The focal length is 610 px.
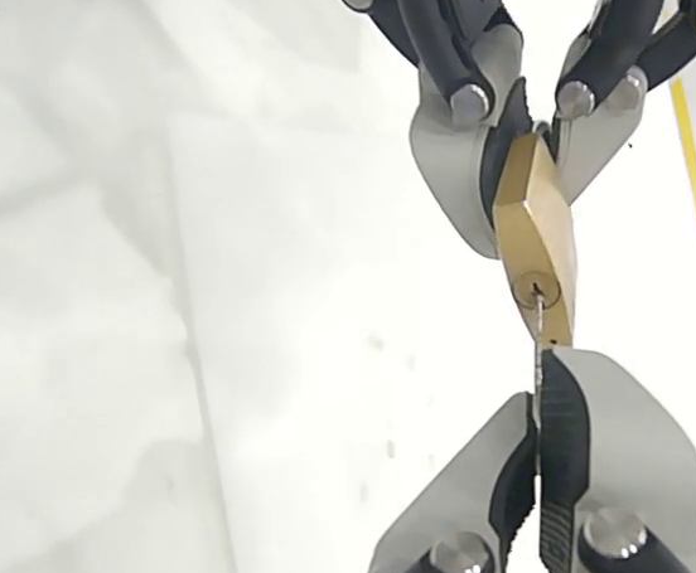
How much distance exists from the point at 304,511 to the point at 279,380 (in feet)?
0.18

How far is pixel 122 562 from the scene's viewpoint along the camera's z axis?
0.21 m

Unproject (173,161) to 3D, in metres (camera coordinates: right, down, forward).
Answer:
(-0.061, -0.045, 0.246)

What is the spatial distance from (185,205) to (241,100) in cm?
5.0

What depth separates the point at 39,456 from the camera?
0.21 metres

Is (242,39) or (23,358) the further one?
(242,39)

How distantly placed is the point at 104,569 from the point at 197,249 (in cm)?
11.7

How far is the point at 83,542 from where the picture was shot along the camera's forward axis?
0.682 ft

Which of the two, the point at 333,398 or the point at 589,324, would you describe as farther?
the point at 589,324

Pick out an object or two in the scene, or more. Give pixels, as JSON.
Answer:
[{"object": "lock", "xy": [532, 227]}, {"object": "key", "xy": [537, 350]}, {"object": "keyhole", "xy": [537, 291]}]

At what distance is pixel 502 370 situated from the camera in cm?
30.7

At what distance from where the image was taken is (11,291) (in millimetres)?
215

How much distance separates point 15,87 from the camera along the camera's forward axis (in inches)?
8.92

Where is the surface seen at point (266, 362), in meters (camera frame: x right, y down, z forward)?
(-0.030, 0.029, 0.248)

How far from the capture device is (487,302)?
1.018 ft

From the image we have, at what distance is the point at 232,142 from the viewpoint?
259 millimetres

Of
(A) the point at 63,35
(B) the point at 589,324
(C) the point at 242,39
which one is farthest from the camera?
(B) the point at 589,324

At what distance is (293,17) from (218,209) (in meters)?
0.09
